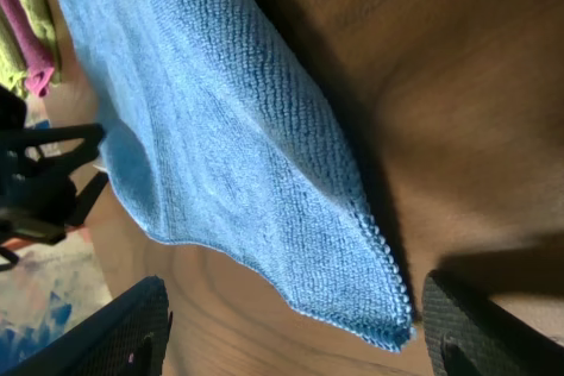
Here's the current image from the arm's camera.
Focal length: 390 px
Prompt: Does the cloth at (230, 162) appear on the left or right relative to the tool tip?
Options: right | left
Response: left

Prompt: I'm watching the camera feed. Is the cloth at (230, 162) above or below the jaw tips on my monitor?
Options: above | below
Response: above

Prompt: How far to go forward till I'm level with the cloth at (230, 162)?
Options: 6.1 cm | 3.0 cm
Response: 6.1 cm

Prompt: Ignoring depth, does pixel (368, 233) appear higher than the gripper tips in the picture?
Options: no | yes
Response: yes

